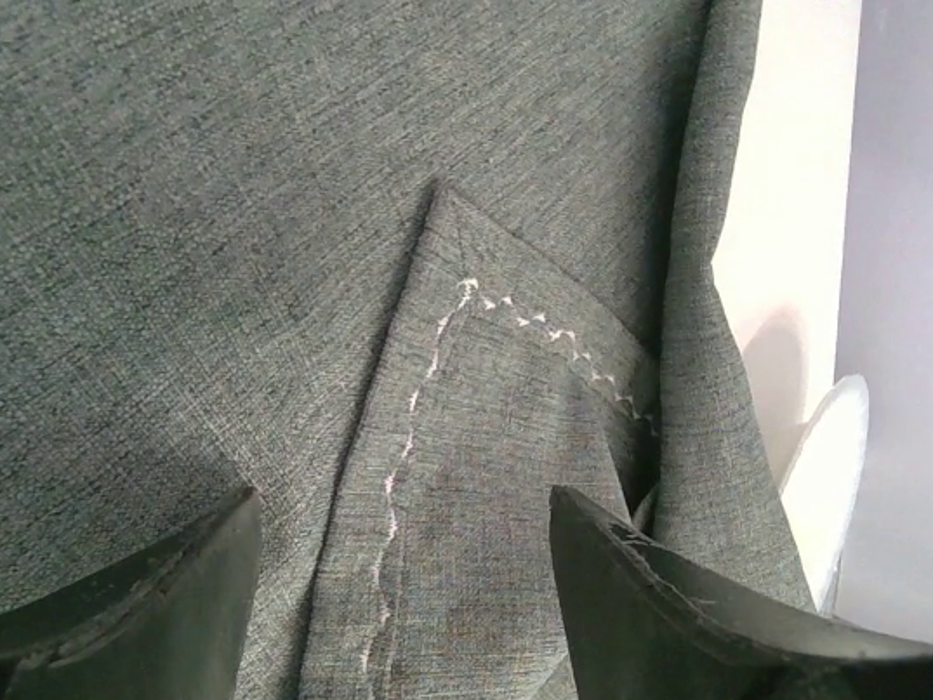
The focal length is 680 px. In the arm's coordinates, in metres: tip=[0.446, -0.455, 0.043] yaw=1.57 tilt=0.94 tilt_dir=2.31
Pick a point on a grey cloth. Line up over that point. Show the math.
Grey cloth: pixel (153, 285)
Spot straight below the gripper: (340, 477)
Gap right in the picture: about -0.041 m
Gap up in the picture: about 0.050 m
Picture right, in the arm's axes = (cos(yaw), sin(yaw)) = (cos(1.57), sin(1.57)) = (0.001, 1.000)
Picture up, in the arm's axes = (-sin(yaw), cos(yaw)) = (-1.000, 0.001)
Move = gap right * picture right + gap up * picture up = -0.041 * (0.001, 1.000) + 0.050 * (-1.000, 0.001) = (-0.050, -0.041) m
New position = tip + move = (0.446, -0.455) + (-0.050, -0.041) = (0.396, -0.496) m
Length of the move = sqrt((-0.050)^2 + (-0.041)^2) = 0.065 m
Lined up already (within 0.02 m)? 0.065 >= 0.02, so no
